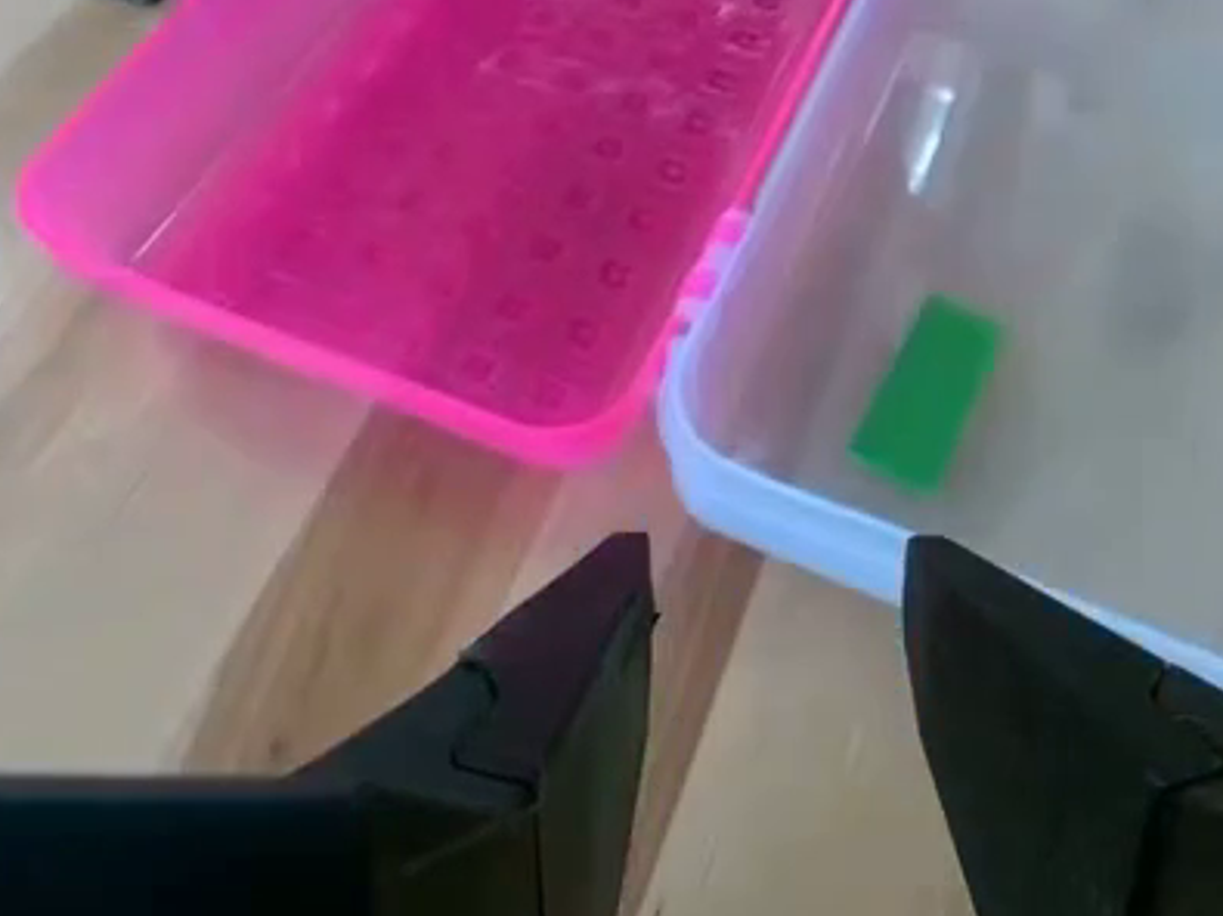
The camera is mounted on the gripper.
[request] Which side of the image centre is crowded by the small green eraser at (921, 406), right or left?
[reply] Right
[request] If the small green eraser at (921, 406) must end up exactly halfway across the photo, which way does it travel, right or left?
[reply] Left
